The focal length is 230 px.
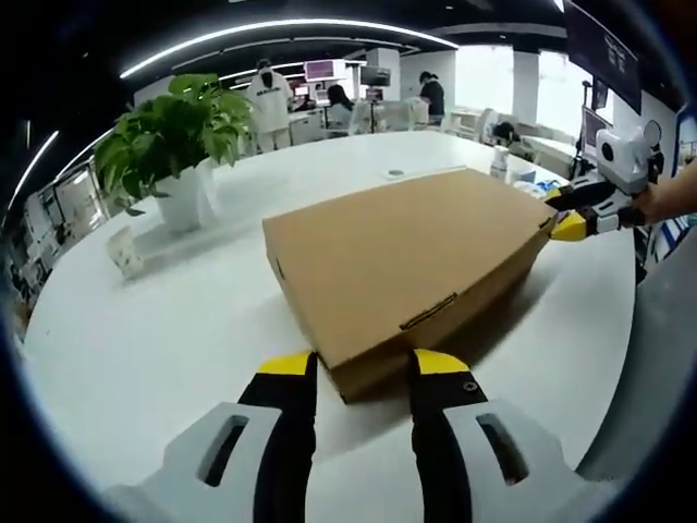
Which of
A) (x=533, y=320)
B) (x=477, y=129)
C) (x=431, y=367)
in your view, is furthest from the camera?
(x=477, y=129)

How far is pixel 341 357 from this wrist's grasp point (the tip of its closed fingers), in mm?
27

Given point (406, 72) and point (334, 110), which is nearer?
point (334, 110)

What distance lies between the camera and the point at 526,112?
311.6 centimetres

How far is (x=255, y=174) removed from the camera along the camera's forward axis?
626 millimetres

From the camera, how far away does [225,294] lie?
9.88 inches

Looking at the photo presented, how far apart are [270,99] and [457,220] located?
8.914 ft

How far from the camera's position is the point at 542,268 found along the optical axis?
0.26 meters

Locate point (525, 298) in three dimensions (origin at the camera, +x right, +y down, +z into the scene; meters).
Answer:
(0.201, 0.056, 0.221)

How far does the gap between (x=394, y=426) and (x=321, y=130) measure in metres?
3.13

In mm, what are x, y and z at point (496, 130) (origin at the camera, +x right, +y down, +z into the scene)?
(2688, -2369, 3453)

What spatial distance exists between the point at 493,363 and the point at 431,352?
0.406 feet

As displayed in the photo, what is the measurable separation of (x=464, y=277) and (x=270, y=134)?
2.82 meters

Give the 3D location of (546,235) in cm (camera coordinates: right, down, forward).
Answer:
(20.5, -1.7, 19.0)

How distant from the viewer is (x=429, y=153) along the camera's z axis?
721 millimetres

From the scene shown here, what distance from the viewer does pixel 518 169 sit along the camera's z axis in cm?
62.2

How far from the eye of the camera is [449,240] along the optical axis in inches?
6.37

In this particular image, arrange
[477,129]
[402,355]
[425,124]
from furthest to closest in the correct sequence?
[425,124] > [477,129] > [402,355]

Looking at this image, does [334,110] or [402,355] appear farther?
[334,110]

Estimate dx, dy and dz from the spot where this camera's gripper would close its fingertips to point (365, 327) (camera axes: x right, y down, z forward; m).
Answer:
(0.006, -0.013, -0.014)

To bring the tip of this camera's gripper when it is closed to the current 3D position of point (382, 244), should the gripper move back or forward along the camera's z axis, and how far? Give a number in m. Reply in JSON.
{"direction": "forward", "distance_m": 0.036}

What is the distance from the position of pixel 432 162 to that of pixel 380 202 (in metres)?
0.51

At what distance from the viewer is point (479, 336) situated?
0.19 metres

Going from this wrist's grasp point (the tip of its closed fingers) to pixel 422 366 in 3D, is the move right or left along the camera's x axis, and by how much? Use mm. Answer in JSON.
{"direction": "right", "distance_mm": 30}

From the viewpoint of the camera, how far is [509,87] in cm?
311.8

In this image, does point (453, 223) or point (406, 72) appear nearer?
point (453, 223)

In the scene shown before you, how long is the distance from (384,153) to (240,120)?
0.47m
